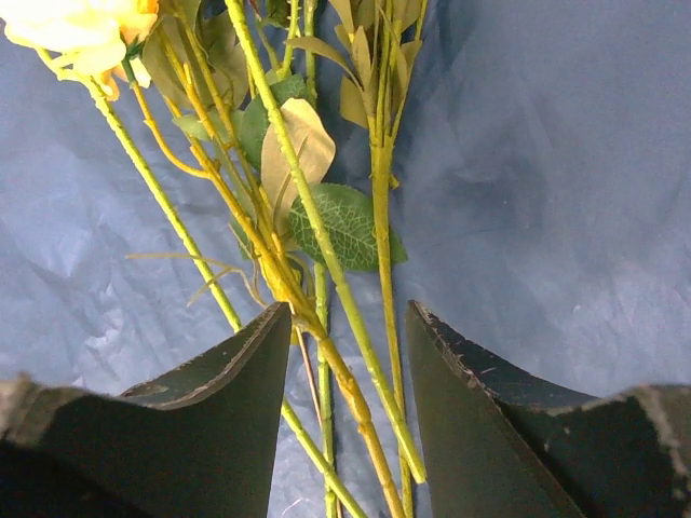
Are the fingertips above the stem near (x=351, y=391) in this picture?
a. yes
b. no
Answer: a.
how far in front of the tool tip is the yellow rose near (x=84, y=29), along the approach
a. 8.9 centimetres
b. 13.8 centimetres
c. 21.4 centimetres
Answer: a.
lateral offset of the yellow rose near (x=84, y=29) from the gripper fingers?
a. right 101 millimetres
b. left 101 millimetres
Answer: b.
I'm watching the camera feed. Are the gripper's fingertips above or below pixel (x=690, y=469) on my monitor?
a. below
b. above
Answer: b.
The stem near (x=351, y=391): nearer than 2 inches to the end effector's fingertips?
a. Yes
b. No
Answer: a.
